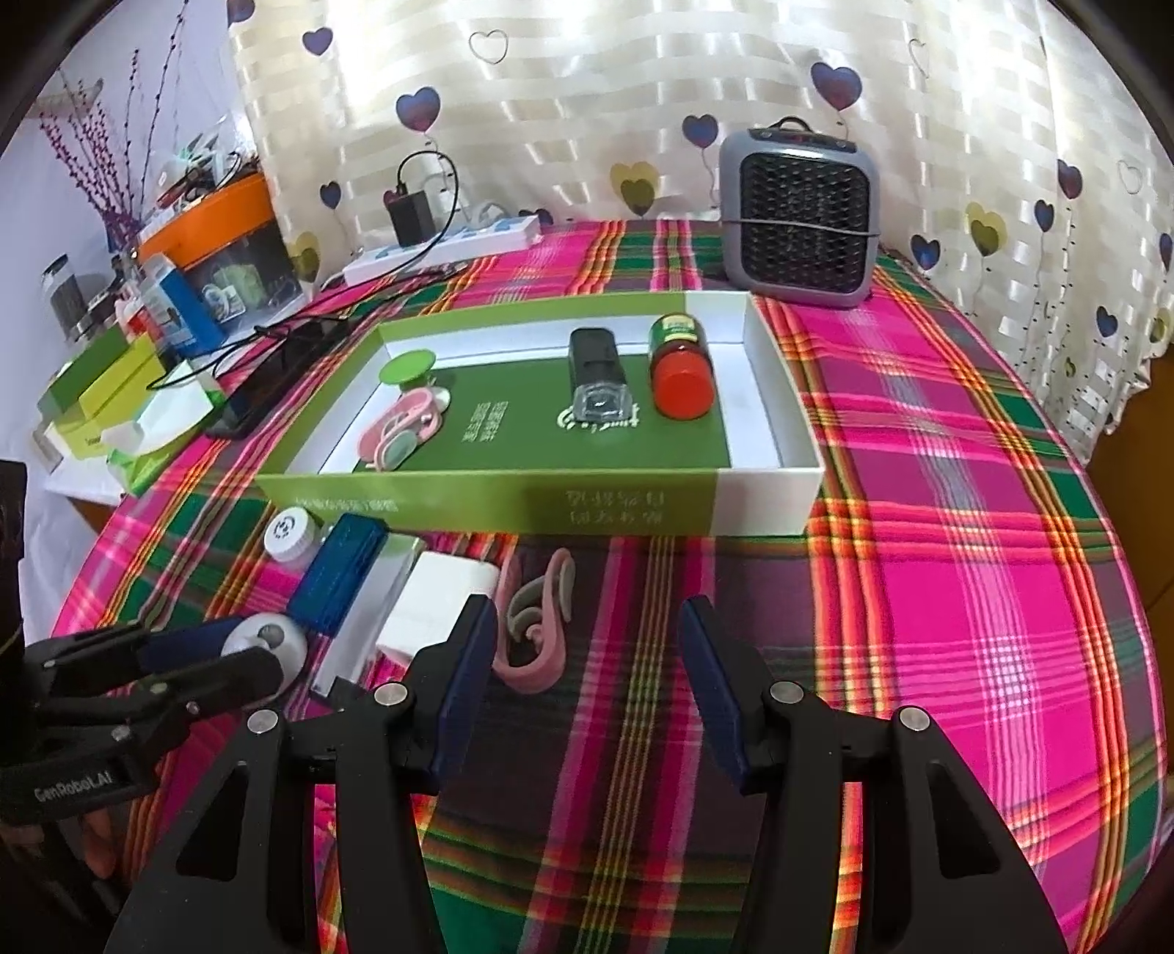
Robot gripper fingers open to 1 cm: is the red-capped jar at (679, 352) too wide to fit between them? Answer yes or no.
Answer:
Yes
Tell me whether the grey mini heater at (800, 194) needs to go down or up in the image to reach the red-capped jar at (679, 352).
Answer:
Down
